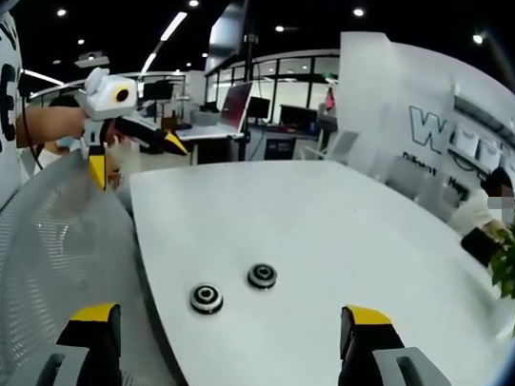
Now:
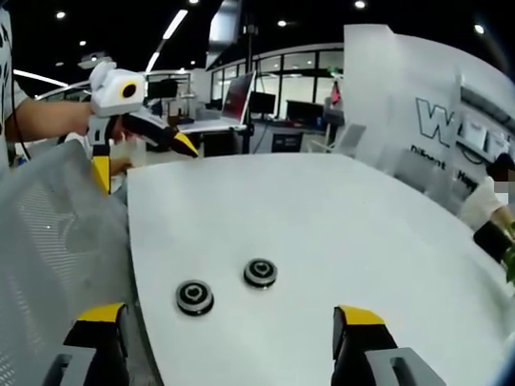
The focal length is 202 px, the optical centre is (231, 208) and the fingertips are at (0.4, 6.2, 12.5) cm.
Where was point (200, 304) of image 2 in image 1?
[212, 304]
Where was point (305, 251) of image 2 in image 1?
[301, 256]
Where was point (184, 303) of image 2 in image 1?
[197, 303]
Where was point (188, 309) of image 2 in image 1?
[201, 308]
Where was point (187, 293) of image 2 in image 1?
[200, 294]
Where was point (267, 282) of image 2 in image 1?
[269, 284]
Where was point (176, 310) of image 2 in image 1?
[190, 309]
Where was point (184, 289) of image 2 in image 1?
[197, 291]
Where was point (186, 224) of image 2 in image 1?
[191, 231]
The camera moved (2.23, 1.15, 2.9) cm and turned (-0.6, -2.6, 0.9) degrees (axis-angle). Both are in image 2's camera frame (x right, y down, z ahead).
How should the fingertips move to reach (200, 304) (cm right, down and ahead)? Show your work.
Same point in image 1: (212, 304)
Lens distortion: small
Corrected for the turn = (212, 304) rotated by (0.6, 2.6, -0.9) degrees = (223, 301)
Disparity in x = 223 - 200 = 23 px
Pixels from centre = 223 - 231 = -8 px
Depth = (focal length × move right - pixels from centre × move ahead) / disparity = (202 × 2.23 - (-8) × 2.9) / 23 = (450.46 - (-23.2)) / 23 = 473.66 / 23 = 20.6 cm
Right of the camera ≈ -3.4 cm
Down from the camera ≈ 10.7 cm
Offset = (right, down, depth) - fingertips = (-3.4, 10.7, 20.6) - (0.4, 6.2, 12.5) = (-3.8, 4.5, 8.1) cm
Would closing now pinch that exact spot? no
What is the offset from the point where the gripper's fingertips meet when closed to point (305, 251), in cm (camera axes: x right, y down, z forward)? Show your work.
Same point in image 1: (301, 256)
Lens distortion: small
Corrected for the turn = (301, 256) rotated by (0.6, 2.6, -0.9) degrees = (312, 253)
Disparity in x = 312 - 305 = 7 px, too small to triangulate
Depth ≈ 31.0 cm
Right of the camera ≈ 12.1 cm
Down from the camera ≈ 7.1 cm
Offset = (right, down, depth) - fingertips = (12.1, 7.1, 31.0) - (0.4, 6.2, 12.5) = (11.7, 0.9, 18.5) cm
Would closing now pinch that exact spot? no
